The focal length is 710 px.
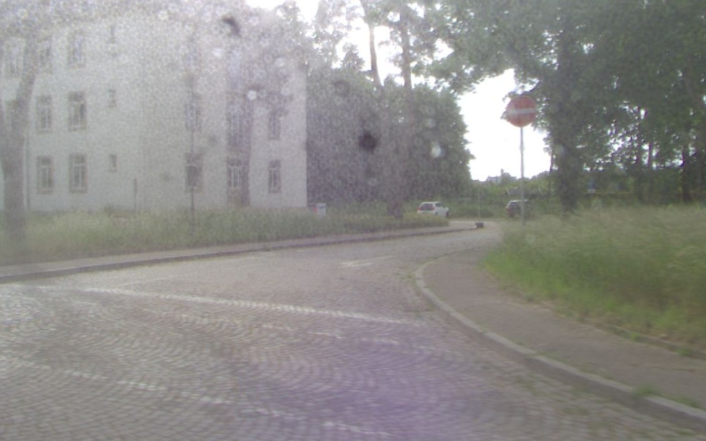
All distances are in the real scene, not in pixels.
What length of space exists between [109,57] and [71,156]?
620 centimetres

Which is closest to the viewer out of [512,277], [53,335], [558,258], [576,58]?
[53,335]

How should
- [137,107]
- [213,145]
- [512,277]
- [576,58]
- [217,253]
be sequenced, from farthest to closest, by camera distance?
[213,145]
[137,107]
[217,253]
[576,58]
[512,277]

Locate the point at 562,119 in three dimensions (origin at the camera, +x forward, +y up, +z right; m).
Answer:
(18.55, 2.50, 5.37)

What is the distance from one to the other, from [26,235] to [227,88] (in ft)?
90.3

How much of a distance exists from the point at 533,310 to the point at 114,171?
33.7m

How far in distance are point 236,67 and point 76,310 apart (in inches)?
1470

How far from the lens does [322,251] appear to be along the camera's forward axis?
21076 millimetres

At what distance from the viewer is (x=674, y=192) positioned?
8150cm

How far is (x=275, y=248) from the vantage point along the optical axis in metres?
23.0

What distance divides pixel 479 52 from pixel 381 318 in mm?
7937

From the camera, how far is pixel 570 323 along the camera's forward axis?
28.8ft

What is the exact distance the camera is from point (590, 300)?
8.93 m

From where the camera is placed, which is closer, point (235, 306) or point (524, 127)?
point (235, 306)

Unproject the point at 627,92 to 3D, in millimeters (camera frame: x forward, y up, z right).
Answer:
(17951, 3064, 6781)

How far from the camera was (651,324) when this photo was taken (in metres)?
7.78

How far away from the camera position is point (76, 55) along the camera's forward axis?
135 ft

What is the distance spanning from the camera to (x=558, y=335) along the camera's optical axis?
8.08m

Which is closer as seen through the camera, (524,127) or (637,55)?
(524,127)

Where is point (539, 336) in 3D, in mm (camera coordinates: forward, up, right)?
(8076, -1239, 2063)

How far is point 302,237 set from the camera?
27408 millimetres

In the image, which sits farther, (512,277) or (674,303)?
(512,277)

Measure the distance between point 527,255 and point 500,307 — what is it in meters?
2.34
